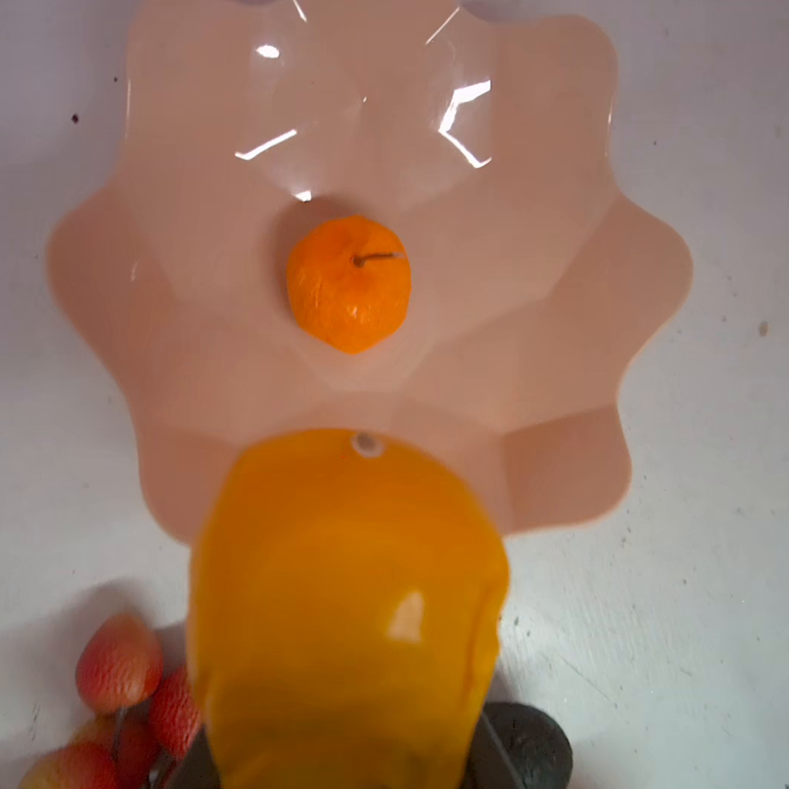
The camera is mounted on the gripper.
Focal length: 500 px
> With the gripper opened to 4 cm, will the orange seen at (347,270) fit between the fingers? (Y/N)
N.
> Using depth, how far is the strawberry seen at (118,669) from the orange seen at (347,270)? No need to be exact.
Approximately 19 cm.
